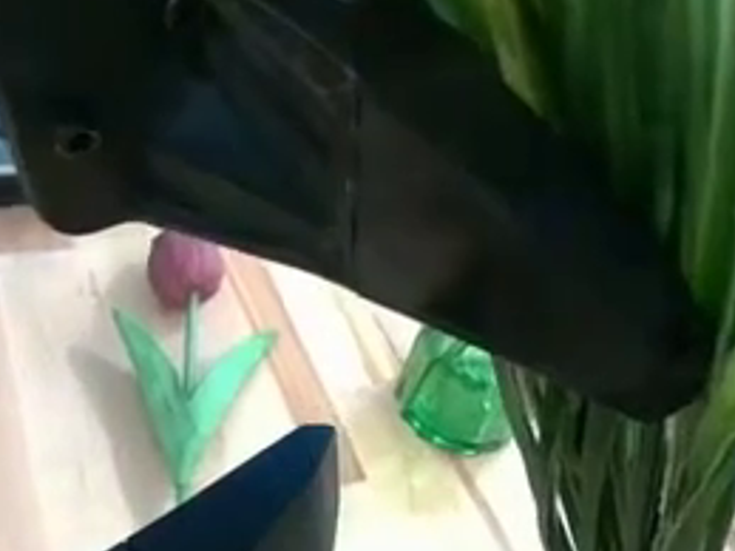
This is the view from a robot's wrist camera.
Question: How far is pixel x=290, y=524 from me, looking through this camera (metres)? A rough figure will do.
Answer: 0.08 metres

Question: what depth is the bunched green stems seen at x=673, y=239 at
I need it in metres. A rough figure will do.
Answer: 0.08 metres

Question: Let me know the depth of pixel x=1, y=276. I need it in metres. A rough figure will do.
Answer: 0.46 metres

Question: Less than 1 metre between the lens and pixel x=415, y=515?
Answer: yes

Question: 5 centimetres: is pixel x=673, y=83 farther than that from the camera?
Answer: yes

